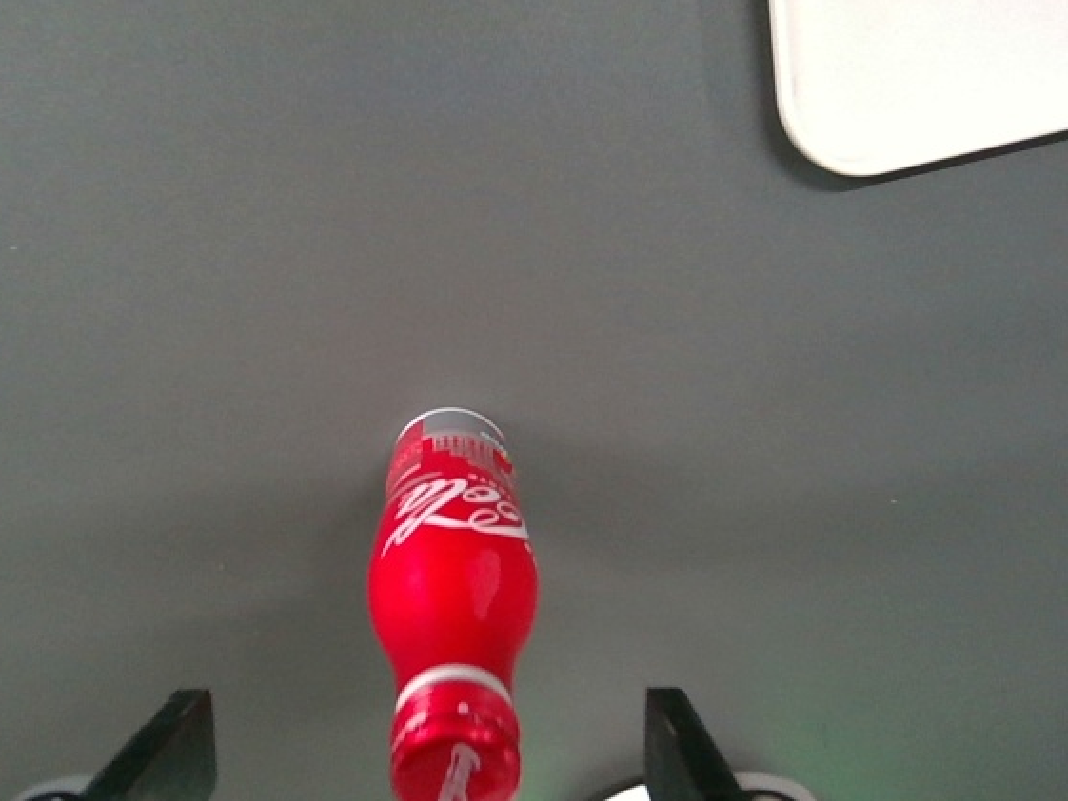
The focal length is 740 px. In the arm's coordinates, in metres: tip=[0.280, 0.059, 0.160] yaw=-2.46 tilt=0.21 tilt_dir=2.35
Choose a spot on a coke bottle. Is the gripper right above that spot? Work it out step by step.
Coke bottle: pixel (452, 567)
Spot straight below the gripper: (421, 701)
Gap right in the picture: about 0.006 m
Gap up in the picture: about 0.011 m
Picture right, in the arm's axes = (cos(yaw), sin(yaw)) = (cos(-2.46), sin(-2.46)) = (-0.777, -0.630)
Picture up, in the arm's axes = (-sin(yaw), cos(yaw)) = (0.630, -0.777)
Move = gap right * picture right + gap up * picture up = 0.006 * (-0.777, -0.630) + 0.011 * (0.630, -0.777) = (0.002, -0.012) m
Target = tip + move = (0.280, 0.059) + (0.002, -0.012) = (0.282, 0.047) m
Length of the move = sqrt(0.002^2 + (-0.012)^2) = 0.012 m
Lined up (within 0.02 m)? 0.012 < 0.02, so yes
